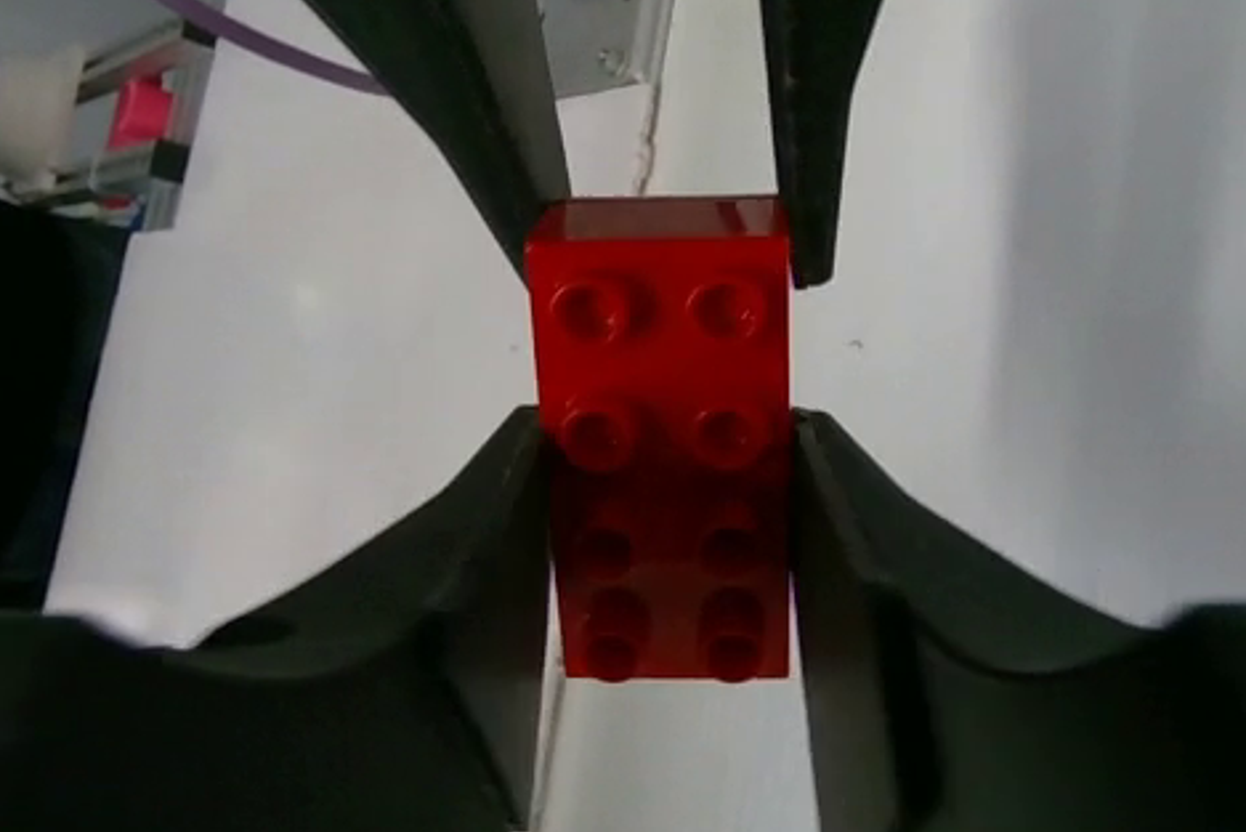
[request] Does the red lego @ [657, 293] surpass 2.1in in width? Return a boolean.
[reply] False
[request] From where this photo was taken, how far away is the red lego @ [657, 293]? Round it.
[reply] 5in.
